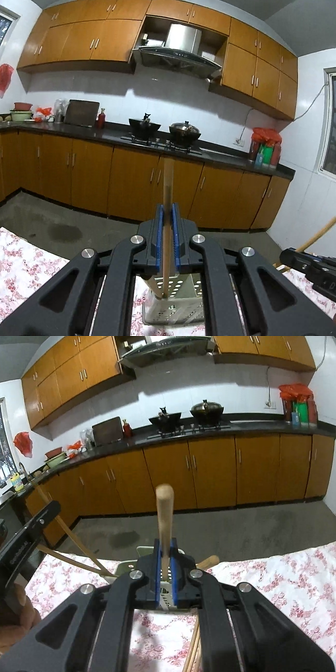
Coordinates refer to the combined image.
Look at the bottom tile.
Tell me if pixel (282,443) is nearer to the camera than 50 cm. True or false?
false
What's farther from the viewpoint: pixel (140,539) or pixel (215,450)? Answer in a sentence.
The farther one is pixel (140,539).
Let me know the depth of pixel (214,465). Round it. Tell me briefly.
Depth: 126 cm.
